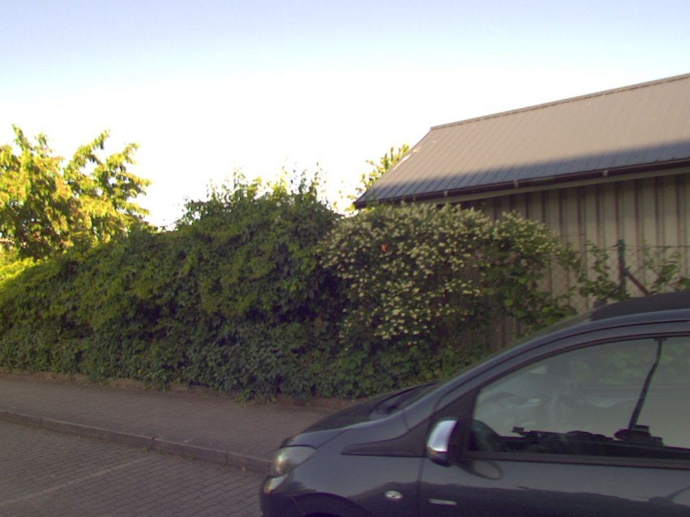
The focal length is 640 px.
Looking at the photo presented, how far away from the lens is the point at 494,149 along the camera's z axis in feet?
25.5

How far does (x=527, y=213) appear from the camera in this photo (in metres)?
6.99

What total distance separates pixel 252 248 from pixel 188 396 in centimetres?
214

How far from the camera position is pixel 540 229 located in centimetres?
631

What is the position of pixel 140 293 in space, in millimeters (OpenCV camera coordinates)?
(-2726, 450, 8242)

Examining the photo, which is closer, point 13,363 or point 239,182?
point 239,182

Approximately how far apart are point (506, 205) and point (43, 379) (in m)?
7.76

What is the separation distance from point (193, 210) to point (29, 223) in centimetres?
703

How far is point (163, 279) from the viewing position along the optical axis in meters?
8.19

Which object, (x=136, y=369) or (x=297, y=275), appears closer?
(x=297, y=275)

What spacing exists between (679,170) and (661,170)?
13 cm

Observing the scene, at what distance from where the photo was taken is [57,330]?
33.0 ft

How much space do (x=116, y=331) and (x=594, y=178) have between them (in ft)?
20.9

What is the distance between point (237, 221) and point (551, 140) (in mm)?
3663

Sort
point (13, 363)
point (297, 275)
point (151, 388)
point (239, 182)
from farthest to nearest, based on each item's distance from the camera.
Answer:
point (13, 363), point (151, 388), point (239, 182), point (297, 275)

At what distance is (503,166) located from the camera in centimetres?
706

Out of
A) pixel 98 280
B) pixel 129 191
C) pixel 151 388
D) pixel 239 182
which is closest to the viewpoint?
pixel 239 182

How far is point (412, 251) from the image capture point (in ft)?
21.2

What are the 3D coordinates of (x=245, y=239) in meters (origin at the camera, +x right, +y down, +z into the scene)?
(-1.24, -0.23, 7.81)

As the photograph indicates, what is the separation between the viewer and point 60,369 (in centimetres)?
993

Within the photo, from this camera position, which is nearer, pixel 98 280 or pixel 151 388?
pixel 151 388

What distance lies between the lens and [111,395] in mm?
8411

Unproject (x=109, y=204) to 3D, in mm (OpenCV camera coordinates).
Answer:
(-5634, -1276, 14873)
